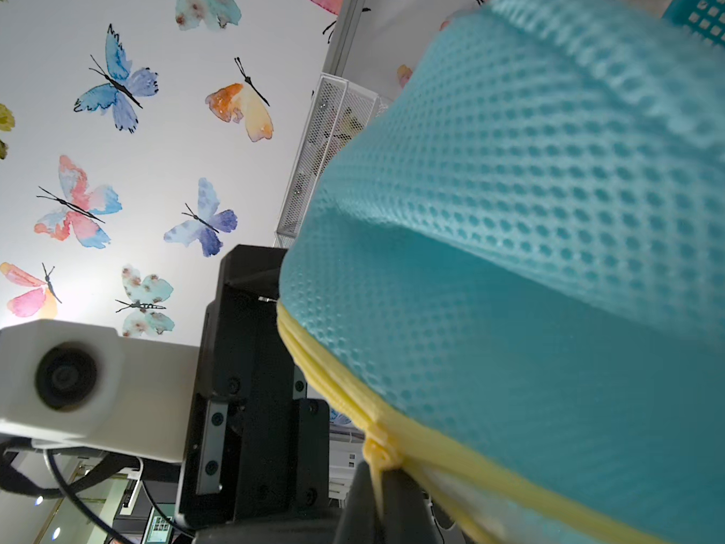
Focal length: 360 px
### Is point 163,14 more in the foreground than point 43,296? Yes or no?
yes

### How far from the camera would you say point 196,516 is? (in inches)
Looks like 5.8 inches.

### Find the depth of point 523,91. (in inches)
2.2 inches.

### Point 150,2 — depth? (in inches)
Close to 21.9 inches.

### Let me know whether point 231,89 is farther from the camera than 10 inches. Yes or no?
yes

